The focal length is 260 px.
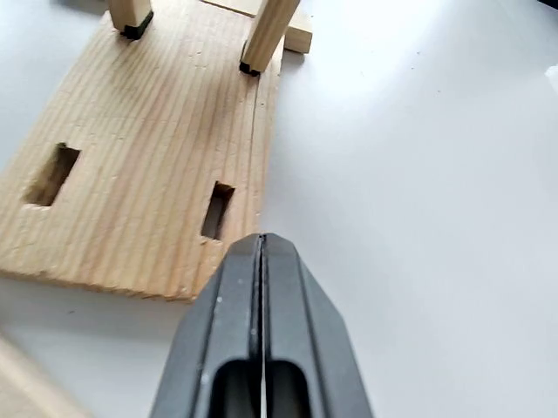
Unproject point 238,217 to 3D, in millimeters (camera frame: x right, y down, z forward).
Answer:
(-15, -4, 126)

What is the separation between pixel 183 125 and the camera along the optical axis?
142 millimetres

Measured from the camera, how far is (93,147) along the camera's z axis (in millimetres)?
124

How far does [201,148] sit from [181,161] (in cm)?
1.4

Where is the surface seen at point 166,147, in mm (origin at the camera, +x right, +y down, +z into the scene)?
(-52, -39, 133)

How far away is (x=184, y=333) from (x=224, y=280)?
0.050 ft

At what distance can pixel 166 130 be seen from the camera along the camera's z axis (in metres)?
0.137

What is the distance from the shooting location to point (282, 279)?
6.8cm

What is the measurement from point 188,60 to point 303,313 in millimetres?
176

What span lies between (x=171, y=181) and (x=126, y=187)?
0.062 ft

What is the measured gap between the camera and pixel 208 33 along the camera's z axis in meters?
0.187

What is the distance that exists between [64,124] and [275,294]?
0.444 ft

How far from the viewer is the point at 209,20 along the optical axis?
0.194 meters

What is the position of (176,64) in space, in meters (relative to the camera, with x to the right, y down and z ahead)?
(-0.058, -0.100, 0.164)

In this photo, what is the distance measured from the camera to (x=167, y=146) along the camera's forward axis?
0.133 meters

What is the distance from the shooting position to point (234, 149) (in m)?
0.145

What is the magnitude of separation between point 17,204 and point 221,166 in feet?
0.285

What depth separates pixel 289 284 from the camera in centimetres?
6.7
